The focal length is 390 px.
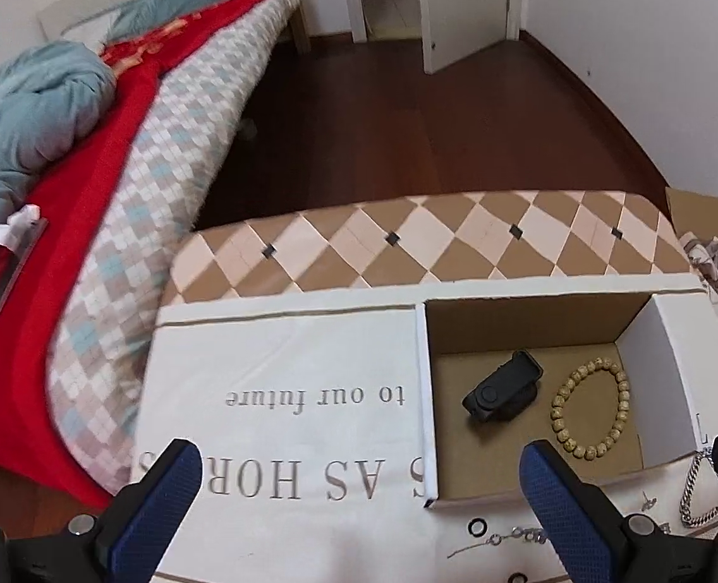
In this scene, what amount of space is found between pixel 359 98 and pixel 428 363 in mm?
1475

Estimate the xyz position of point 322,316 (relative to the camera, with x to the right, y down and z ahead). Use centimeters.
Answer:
(-3.1, 2.2, 33.1)

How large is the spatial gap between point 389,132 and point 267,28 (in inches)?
21.55

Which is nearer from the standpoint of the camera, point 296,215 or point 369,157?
point 296,215

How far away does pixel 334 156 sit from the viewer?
1215mm

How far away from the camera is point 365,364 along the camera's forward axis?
0.986ft

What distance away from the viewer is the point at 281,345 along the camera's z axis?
1.049ft

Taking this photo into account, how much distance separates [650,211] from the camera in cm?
36.5

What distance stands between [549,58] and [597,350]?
1.937 metres

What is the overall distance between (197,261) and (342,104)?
1263mm

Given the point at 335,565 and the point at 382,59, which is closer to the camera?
the point at 335,565

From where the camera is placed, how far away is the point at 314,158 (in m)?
1.223

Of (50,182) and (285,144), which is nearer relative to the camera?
(50,182)

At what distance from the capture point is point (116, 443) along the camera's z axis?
1.032 feet

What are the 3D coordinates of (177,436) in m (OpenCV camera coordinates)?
(-0.152, 0.118, 0.282)

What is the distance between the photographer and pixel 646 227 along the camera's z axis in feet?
1.151

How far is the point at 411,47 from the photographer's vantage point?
175.6 cm
